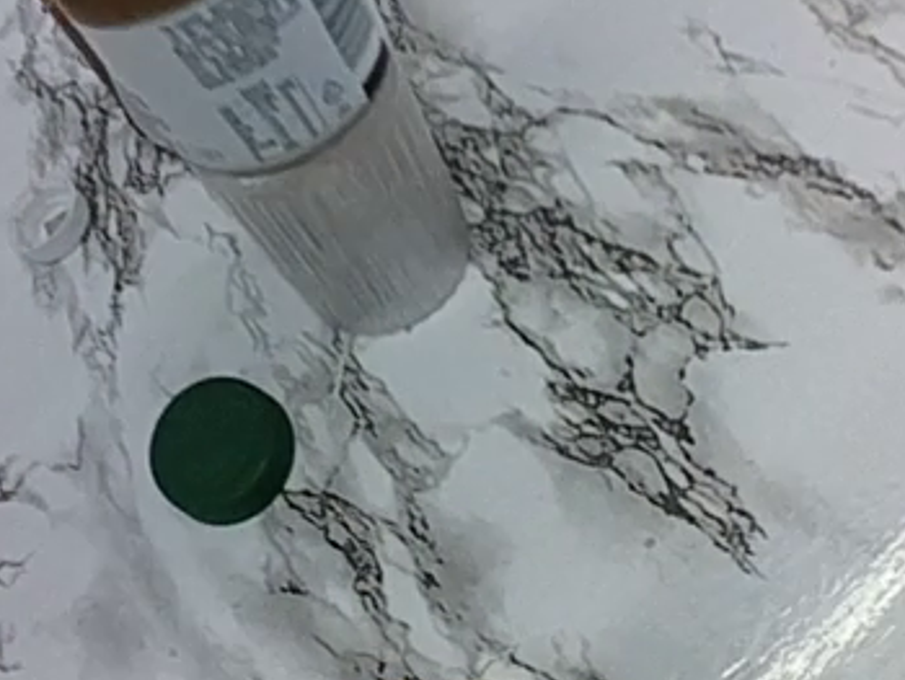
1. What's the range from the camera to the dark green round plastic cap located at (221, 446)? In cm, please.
23.1 cm
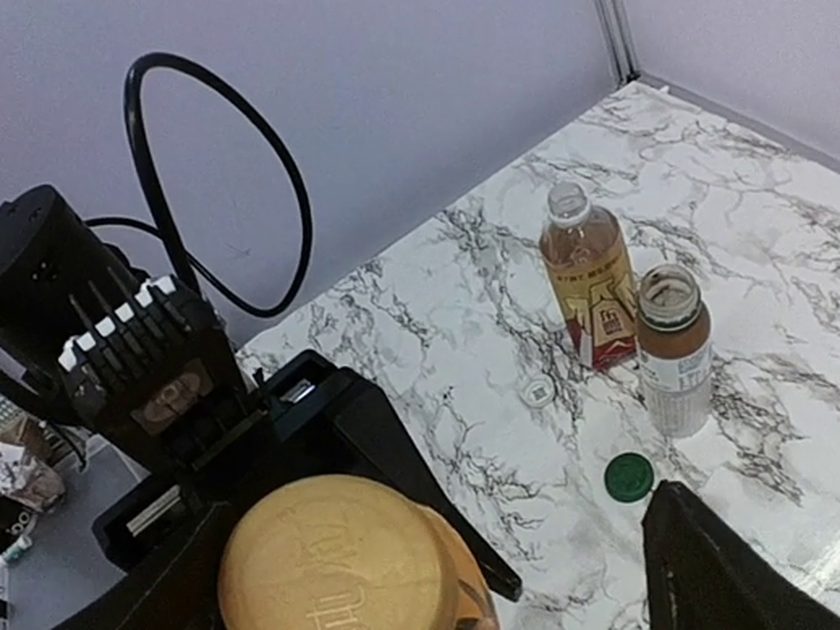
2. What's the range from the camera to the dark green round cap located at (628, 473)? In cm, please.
39.5 cm
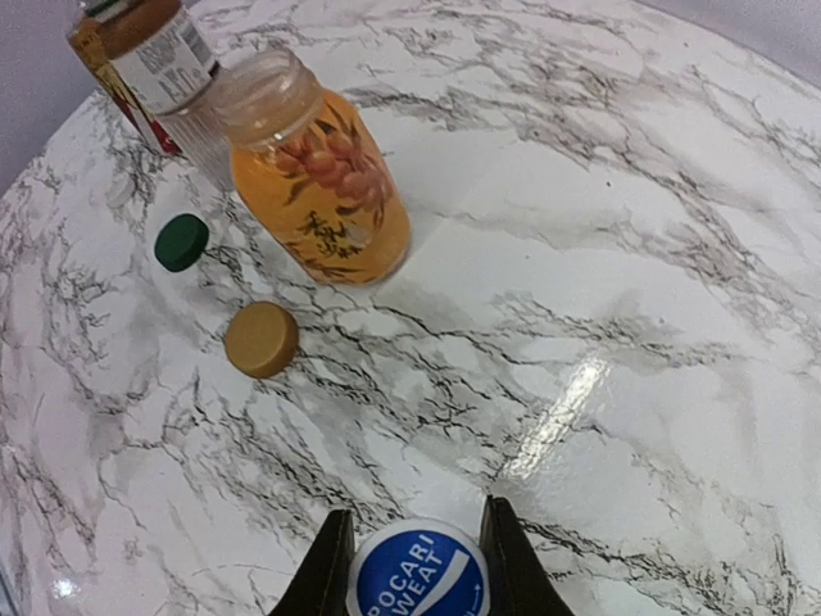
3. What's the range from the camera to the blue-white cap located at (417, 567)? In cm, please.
7.5 cm
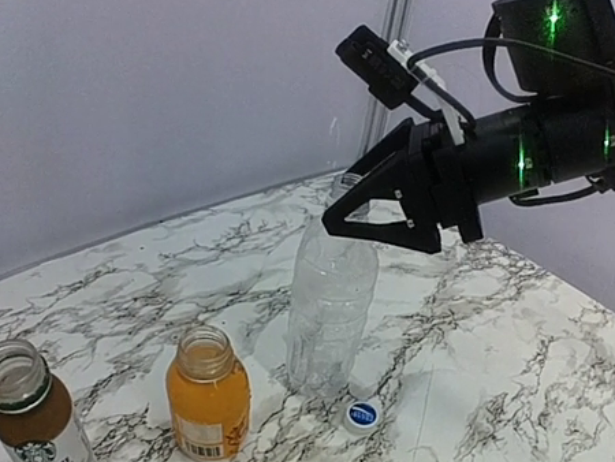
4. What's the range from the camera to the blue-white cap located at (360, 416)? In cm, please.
39.7 cm
